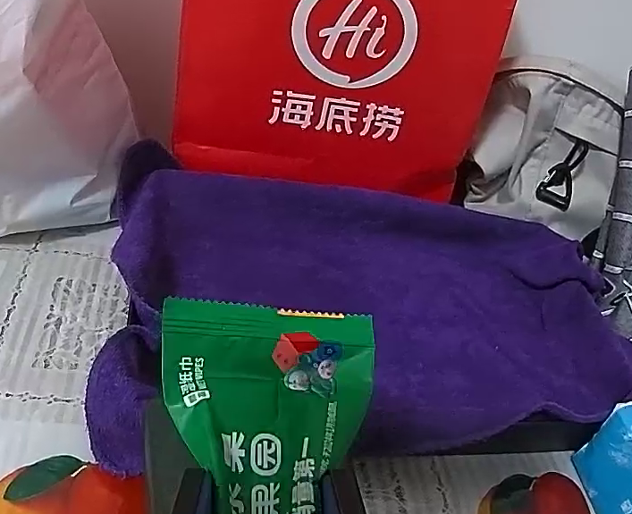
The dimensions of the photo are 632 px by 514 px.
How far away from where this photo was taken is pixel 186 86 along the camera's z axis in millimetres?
362

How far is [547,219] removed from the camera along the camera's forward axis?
1.477 feet

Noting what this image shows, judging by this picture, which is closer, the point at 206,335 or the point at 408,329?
the point at 206,335

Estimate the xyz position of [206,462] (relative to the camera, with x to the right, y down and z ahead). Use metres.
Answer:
(-0.023, 0.044, 0.112)

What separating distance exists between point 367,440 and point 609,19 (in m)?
0.500

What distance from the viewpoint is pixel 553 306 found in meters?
0.406

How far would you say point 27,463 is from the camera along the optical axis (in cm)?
22.0

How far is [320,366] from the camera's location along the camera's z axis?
0.421ft

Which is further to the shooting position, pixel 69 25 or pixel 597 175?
pixel 597 175

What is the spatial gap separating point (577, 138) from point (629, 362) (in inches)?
7.56

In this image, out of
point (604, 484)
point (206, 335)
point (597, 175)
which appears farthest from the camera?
point (597, 175)

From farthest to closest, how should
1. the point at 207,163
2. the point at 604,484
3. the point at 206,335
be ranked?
the point at 207,163 → the point at 604,484 → the point at 206,335

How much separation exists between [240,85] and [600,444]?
1.059 ft

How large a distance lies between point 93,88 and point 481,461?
1.061 ft

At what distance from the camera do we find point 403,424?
255 millimetres

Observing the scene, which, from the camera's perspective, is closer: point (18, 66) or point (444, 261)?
point (18, 66)

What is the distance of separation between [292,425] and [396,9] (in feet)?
1.020

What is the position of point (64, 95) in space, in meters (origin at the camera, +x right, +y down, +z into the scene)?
(-0.142, -0.099, 0.289)

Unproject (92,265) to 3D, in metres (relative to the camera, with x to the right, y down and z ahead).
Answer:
(-0.145, 0.003, 0.338)

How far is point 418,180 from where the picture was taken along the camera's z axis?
0.429 meters

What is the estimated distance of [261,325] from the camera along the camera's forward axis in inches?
5.13

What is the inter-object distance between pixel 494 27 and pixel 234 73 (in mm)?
188

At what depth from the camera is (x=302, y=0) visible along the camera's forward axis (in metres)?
0.332
